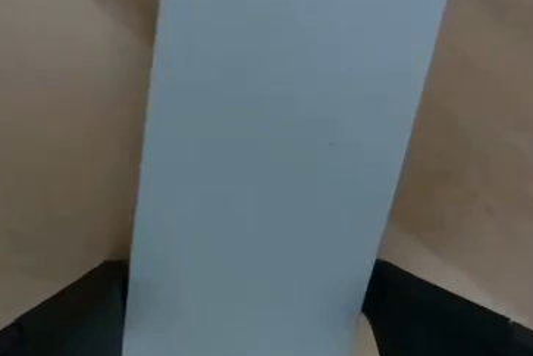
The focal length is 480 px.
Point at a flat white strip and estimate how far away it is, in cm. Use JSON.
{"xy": [288, 147], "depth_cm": 9.0}
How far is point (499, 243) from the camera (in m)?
0.111
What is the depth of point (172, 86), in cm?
8.7
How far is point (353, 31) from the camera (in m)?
0.084
